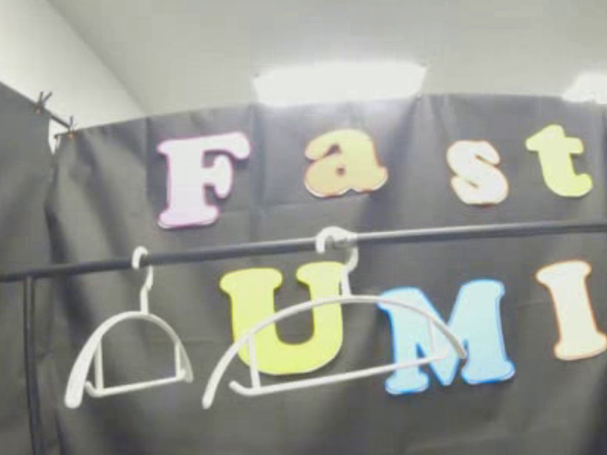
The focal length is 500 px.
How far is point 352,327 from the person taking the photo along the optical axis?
1.270 m

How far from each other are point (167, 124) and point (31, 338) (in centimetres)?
111.6

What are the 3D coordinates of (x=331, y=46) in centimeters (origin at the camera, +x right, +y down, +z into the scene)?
(20.0, -140.7, 311.7)

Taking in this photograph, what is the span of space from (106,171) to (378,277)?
94.2cm

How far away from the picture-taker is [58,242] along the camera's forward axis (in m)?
1.385

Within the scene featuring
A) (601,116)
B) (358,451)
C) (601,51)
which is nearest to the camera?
(358,451)

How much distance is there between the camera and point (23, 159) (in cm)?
140.1

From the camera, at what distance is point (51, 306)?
4.200 ft

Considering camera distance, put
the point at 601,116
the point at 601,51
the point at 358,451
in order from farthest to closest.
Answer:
the point at 601,51
the point at 601,116
the point at 358,451

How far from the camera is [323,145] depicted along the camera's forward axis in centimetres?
153.1

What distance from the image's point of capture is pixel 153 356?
1.229m

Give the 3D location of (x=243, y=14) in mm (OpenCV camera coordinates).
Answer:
(-345, -1551, 2814)

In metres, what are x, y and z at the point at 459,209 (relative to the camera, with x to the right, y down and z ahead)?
(0.445, -0.067, 1.350)

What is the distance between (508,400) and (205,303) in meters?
0.874

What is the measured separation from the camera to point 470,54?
114.82 inches

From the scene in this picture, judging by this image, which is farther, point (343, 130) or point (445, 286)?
point (343, 130)

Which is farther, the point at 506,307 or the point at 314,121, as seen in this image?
the point at 314,121

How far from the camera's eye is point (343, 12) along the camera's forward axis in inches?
109.99

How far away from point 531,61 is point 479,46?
361mm

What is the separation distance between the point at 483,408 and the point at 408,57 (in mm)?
2720

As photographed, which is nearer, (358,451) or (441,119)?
(358,451)

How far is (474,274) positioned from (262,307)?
590 mm

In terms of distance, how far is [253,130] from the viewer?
5.129 feet
